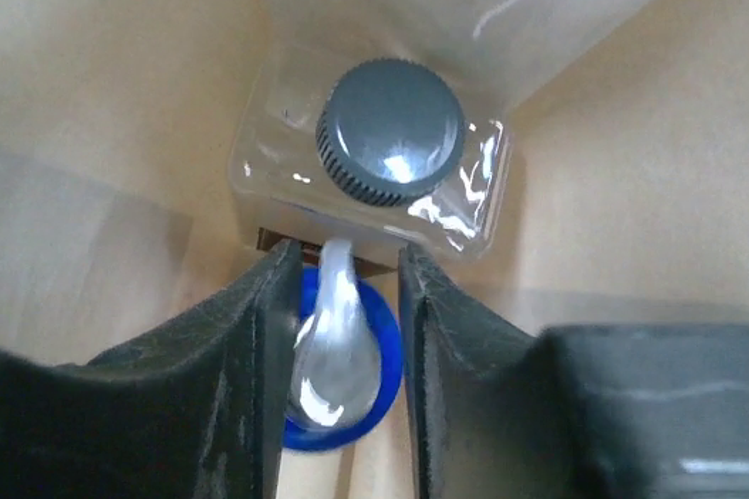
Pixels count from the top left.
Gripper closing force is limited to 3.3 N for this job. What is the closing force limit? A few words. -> 3.3 N
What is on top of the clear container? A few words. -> A dark ribbed round cap
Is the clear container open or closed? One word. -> Closed
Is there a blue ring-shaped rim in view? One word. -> Yes
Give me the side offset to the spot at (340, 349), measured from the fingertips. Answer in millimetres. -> 4 mm left.
